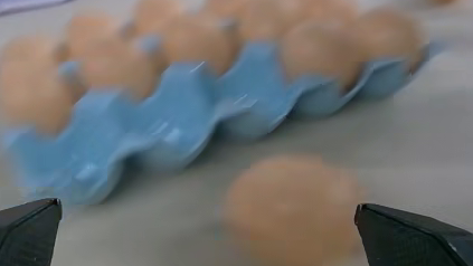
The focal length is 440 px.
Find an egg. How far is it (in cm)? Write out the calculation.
Pixel: (314, 49)
Edges: (280, 48), (363, 61)
Size in the image = √((363 − 280)² + (61 − 48)²) = 84 px
True size ≈ 4.3 cm
Distance from the camera = focal length × true size / size in the image = 440 × 4.3 / 84 = 22.5 cm
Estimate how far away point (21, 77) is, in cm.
21.5
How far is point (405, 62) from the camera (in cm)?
23.5
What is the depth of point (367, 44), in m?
0.233
